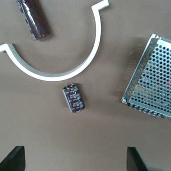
[request] Between the surface at x=65, y=123 and the surface at x=63, y=18, how far is it? Reply in plain English.
[reply] About 19.9 centimetres.
[request] I'd like to know the distance between the surface at x=61, y=142 and the small dark capacitor at pixel x=74, y=98. Reply in plain English.
[reply] Approximately 11.8 centimetres.
[request] The surface at x=84, y=144 is how far from the surface at x=117, y=67? Reply in plain English.
[reply] That's roughly 17.9 centimetres.
[request] Work out how far the surface at x=6, y=119 is from the surface at x=83, y=3. Reply in plain English.
[reply] That's roughly 26.8 centimetres.
